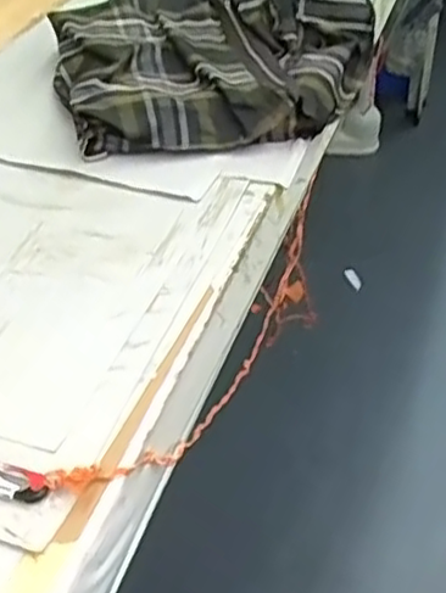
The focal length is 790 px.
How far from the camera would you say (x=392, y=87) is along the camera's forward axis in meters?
1.929

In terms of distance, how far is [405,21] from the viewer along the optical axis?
5.765ft

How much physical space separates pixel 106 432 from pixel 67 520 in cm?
6.3

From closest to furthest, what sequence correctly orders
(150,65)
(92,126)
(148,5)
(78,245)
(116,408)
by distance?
(116,408)
(78,245)
(92,126)
(150,65)
(148,5)

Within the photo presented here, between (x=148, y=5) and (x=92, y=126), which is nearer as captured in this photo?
(x=92, y=126)

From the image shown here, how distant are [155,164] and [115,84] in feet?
0.359

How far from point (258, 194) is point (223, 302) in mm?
125

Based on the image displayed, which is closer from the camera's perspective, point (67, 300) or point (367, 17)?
point (67, 300)

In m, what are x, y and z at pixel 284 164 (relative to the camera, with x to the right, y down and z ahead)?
(0.055, -0.118, 0.720)

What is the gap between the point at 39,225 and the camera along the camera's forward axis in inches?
26.27

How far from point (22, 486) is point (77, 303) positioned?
16.7 centimetres

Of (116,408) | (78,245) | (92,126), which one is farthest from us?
(92,126)

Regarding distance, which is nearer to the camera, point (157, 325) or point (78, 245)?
point (157, 325)

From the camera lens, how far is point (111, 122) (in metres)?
0.721

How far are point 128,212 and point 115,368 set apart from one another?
172 millimetres

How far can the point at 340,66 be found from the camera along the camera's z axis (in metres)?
0.767

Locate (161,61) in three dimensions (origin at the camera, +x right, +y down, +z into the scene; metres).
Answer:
(-0.064, -0.242, 0.819)

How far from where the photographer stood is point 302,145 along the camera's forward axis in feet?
2.408

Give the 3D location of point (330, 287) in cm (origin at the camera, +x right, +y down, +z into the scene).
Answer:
(22.6, -1.8, 168.5)

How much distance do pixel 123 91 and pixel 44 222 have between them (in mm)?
168

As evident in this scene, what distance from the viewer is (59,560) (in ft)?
1.441

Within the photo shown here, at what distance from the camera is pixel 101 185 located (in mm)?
703

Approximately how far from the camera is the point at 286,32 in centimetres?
83.8
